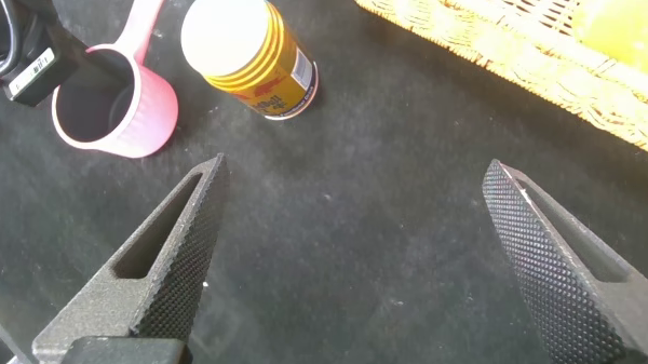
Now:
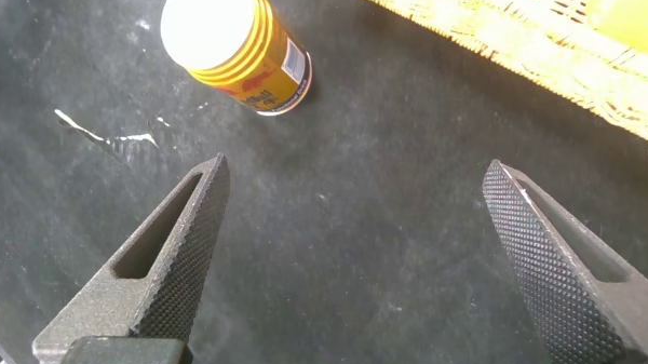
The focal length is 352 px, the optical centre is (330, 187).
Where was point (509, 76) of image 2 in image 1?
[503, 83]
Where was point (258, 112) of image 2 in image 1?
[267, 117]
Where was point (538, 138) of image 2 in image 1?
[530, 142]
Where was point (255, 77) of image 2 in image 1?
[266, 83]
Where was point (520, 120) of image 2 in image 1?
[513, 124]
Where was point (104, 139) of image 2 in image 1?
hidden
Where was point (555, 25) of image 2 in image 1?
[541, 37]
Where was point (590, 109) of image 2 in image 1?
[578, 114]
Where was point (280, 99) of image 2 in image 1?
[288, 105]
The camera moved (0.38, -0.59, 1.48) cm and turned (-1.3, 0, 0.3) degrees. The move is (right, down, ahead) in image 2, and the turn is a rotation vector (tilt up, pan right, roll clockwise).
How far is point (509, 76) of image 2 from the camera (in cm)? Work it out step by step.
In image 1: (503, 83)
Lens distortion: small
With the camera's turn undone = (503, 83) rotated by (1.3, 0, -0.3) degrees = (504, 73)
Shift in x = 504 - 509 = -5 px, too small to triangulate
Estimated depth ≈ 22.8 cm
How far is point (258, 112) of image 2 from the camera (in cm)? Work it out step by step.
In image 1: (267, 117)
Lens distortion: small
With the camera's turn undone = (267, 117) rotated by (1.3, 0, -0.3) degrees = (266, 109)
Shift in x = 266 - 258 = 8 px, too small to triangulate
Estimated depth ≈ 27.6 cm
